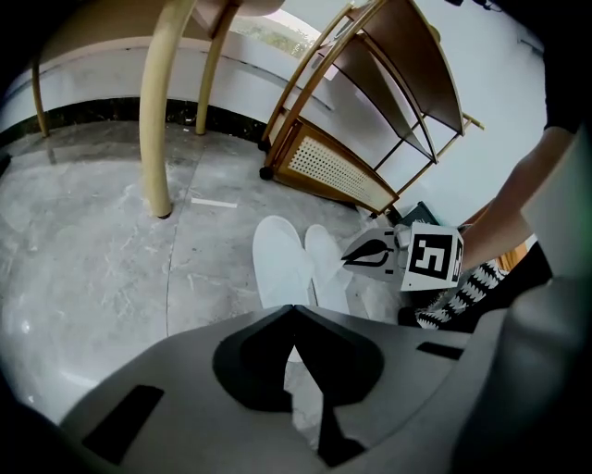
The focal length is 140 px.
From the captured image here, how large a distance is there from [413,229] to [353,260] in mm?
123

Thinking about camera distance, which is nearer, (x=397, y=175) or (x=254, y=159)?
(x=254, y=159)

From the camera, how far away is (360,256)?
25.9 centimetres

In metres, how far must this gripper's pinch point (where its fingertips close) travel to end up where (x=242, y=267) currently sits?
0.149

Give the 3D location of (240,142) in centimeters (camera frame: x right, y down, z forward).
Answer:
(-22.2, -38.4, 48.0)

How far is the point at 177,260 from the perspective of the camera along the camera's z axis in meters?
0.171

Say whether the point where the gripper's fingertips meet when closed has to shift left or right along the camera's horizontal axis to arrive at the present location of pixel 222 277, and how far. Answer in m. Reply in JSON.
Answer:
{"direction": "left", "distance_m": 0.120}

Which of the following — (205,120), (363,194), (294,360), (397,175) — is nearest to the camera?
(294,360)

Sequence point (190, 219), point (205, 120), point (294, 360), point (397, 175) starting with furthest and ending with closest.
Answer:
point (397, 175), point (205, 120), point (190, 219), point (294, 360)

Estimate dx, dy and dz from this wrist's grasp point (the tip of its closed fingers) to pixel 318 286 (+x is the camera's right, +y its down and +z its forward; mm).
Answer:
(41, 50, 168)

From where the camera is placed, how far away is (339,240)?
429 millimetres

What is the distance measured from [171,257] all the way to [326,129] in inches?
29.35

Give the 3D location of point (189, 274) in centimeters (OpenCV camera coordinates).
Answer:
(-15.4, 5.5, 17.1)

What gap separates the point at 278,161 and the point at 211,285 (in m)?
0.340

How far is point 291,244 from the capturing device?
0.944 ft

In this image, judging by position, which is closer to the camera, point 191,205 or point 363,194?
point 191,205

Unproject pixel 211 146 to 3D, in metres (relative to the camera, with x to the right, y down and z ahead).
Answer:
(-0.274, -0.296, 0.371)

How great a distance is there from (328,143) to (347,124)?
395 mm

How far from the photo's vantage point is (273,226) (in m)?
0.285

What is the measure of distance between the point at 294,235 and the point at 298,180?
8.37 inches

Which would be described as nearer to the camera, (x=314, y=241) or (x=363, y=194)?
(x=314, y=241)

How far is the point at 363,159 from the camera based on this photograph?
742 millimetres

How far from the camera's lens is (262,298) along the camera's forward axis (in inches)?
8.14

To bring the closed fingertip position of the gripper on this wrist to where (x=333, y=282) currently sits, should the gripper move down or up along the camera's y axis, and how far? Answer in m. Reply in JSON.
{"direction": "down", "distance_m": 0.051}

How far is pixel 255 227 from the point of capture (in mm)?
287

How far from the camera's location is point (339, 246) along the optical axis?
0.403 m

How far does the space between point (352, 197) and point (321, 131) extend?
1.102 feet
